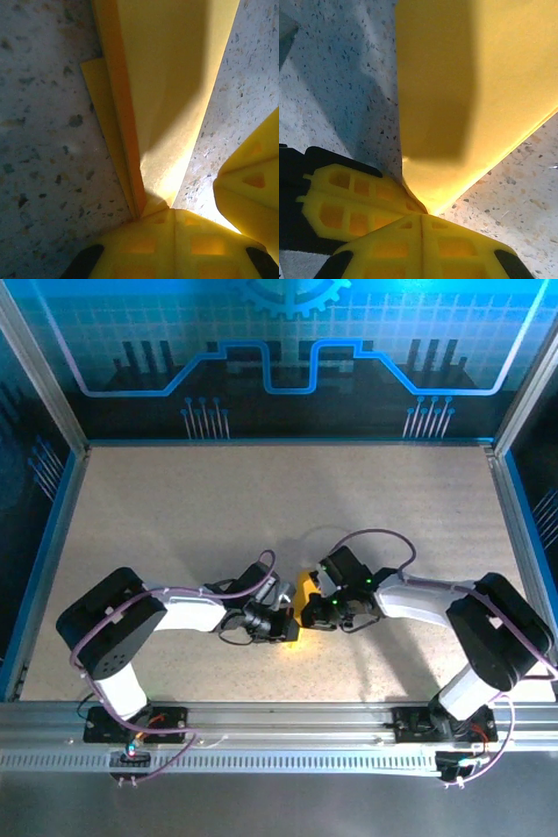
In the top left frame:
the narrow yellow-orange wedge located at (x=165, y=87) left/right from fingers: 0.3 cm to the left.
